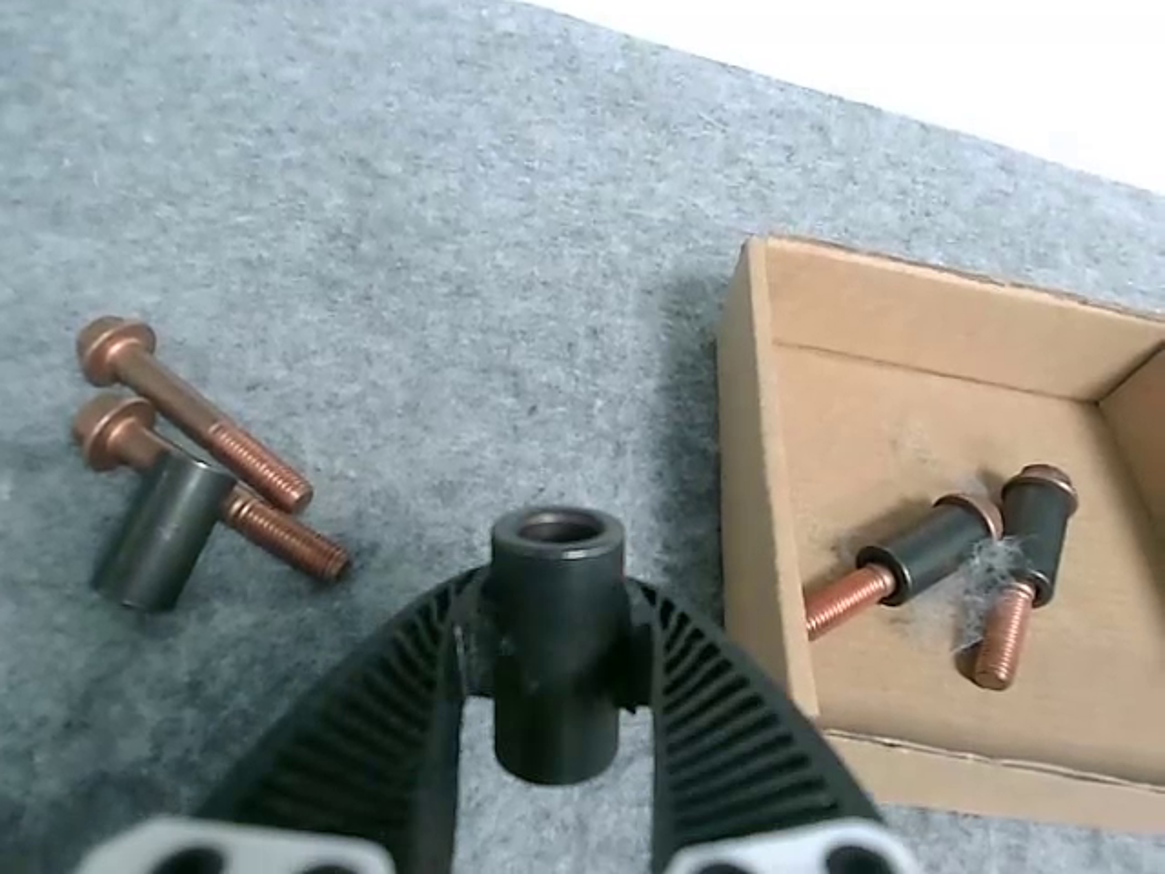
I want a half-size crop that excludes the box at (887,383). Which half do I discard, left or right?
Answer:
right
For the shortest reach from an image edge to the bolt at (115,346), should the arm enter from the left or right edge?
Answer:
left
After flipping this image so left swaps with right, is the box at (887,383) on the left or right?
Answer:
left
